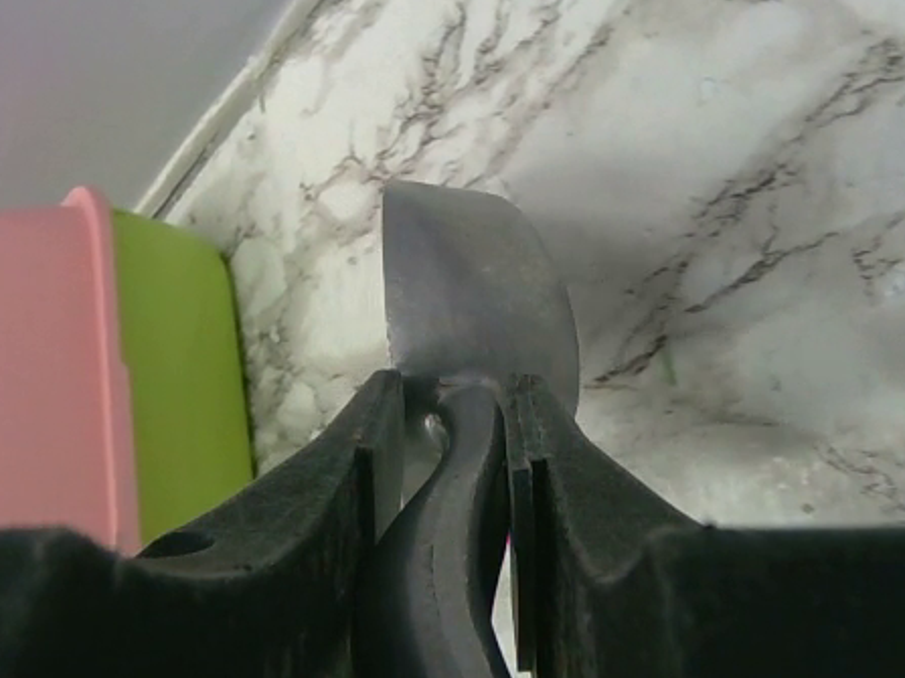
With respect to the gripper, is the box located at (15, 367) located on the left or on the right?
left
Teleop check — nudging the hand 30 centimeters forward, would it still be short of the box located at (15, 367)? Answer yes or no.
No
